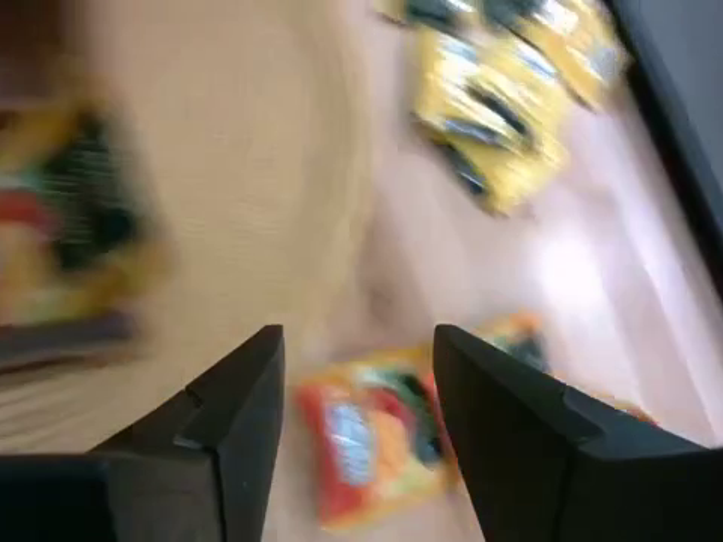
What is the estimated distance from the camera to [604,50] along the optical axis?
34.3 centimetres

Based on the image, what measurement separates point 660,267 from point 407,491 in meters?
0.220

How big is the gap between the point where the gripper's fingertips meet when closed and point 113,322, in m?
0.070

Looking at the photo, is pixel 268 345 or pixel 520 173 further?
pixel 520 173

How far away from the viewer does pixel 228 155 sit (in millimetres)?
221

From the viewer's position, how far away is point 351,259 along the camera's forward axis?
0.233m

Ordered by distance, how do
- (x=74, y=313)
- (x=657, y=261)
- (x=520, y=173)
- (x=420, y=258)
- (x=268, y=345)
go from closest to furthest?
(x=268, y=345), (x=74, y=313), (x=420, y=258), (x=520, y=173), (x=657, y=261)

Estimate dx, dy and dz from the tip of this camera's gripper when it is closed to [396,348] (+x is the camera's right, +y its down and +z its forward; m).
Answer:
(0.014, 0.018, 0.120)

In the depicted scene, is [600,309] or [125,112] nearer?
[125,112]

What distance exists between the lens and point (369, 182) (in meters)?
0.249

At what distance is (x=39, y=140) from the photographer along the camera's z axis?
0.464 feet

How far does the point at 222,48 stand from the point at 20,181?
0.130m

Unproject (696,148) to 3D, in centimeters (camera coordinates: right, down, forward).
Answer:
(22.1, -8.1, 34.0)

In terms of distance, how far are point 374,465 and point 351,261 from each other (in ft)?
0.297

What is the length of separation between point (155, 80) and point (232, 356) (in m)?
0.181

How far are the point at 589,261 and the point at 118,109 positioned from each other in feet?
0.865

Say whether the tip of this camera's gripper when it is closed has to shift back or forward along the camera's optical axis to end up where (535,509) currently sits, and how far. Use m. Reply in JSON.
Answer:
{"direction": "back", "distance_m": 0.040}

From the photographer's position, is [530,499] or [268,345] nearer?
[530,499]

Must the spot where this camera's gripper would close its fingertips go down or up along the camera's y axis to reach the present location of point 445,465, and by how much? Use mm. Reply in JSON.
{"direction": "down", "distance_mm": 68}

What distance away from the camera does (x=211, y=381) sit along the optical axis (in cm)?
7.5

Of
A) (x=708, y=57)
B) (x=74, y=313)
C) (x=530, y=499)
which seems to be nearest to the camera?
(x=530, y=499)

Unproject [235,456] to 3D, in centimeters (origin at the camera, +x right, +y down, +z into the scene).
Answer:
(-1.7, 2.5, 6.4)

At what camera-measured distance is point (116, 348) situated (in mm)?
128

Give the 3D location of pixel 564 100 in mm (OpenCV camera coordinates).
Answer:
(127, -108, 318)

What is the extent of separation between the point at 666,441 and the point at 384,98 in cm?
23.7

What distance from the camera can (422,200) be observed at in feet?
0.855

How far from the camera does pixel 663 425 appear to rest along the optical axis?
10.98 inches
